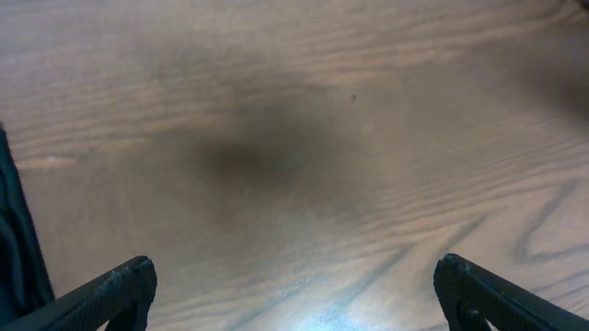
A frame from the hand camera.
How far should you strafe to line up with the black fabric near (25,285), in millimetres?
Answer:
219 millimetres left.
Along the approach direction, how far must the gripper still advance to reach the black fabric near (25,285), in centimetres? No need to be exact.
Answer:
About 10 centimetres.
